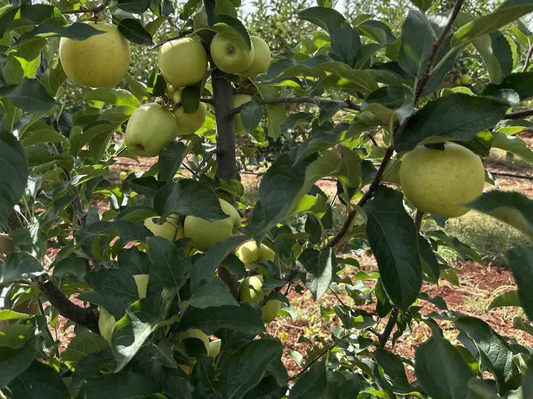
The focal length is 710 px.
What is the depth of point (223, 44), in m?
0.846
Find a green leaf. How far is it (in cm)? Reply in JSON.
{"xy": [394, 246], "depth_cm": 61.5}
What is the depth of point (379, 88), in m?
0.631
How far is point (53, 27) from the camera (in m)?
0.660
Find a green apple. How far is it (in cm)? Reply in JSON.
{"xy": [442, 179], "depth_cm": 62.7}
